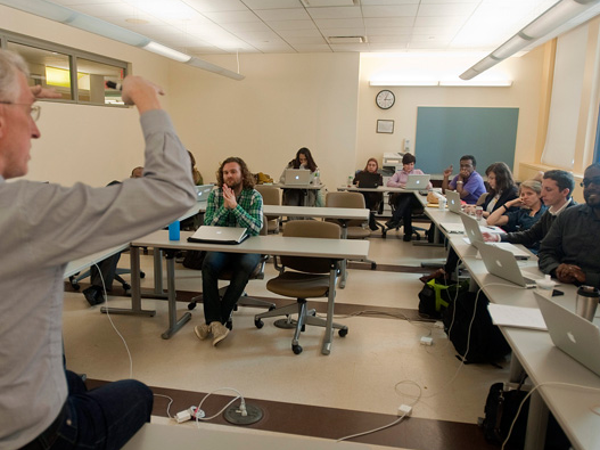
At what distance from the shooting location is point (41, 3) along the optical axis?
3.70 metres

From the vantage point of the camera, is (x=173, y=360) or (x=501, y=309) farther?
(x=173, y=360)

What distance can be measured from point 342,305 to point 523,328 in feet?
8.29

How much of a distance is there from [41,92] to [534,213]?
425 cm

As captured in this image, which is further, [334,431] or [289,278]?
[289,278]

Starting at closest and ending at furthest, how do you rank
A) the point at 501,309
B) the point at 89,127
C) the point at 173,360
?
the point at 501,309 → the point at 173,360 → the point at 89,127

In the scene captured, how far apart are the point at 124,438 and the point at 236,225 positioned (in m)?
2.95

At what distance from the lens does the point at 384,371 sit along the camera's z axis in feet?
10.8

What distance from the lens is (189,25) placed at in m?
7.27

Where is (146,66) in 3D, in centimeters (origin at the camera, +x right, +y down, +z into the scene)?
(-280, -287, 907)

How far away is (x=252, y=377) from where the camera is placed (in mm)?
3163

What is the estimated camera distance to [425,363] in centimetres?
344

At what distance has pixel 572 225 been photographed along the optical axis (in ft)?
10.5

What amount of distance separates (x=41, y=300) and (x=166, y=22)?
6.91 meters

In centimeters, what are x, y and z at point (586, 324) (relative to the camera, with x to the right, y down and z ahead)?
(91, 32, 163)

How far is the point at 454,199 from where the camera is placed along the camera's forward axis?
5478mm

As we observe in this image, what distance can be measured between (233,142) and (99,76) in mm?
3074

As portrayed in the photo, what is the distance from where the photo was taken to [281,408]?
279cm

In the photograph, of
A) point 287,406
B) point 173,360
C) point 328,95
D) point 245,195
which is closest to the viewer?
point 287,406

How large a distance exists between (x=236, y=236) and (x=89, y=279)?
7.76ft

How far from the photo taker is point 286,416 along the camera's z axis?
2707 mm

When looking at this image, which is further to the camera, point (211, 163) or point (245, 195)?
point (211, 163)

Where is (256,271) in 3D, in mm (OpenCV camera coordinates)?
(-388, 416, 4397)
